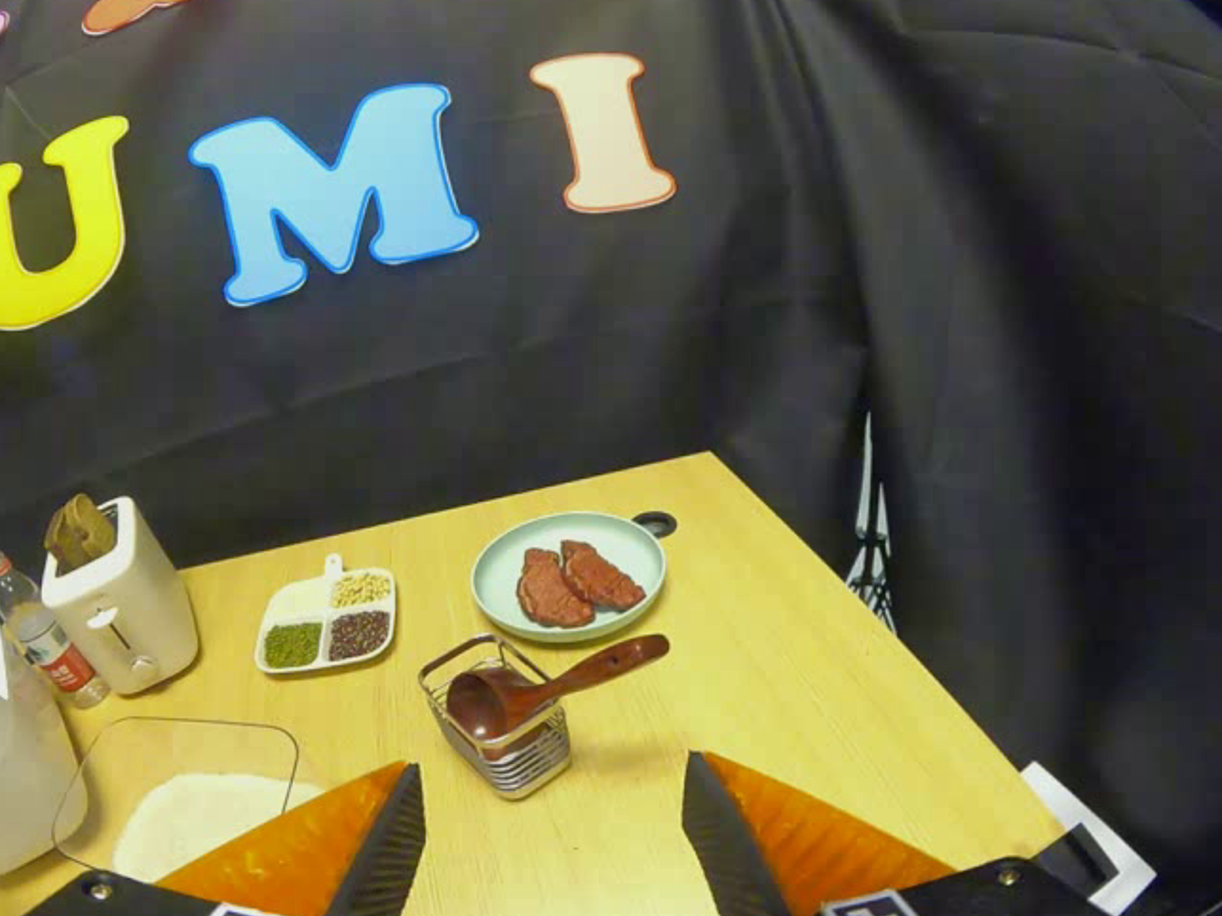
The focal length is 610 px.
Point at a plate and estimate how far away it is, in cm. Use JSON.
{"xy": [626, 544], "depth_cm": 65.5}
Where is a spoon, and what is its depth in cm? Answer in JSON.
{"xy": [491, 700], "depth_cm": 41.5}
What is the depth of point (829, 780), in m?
0.382
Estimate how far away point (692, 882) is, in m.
0.333
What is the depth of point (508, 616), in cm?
59.5
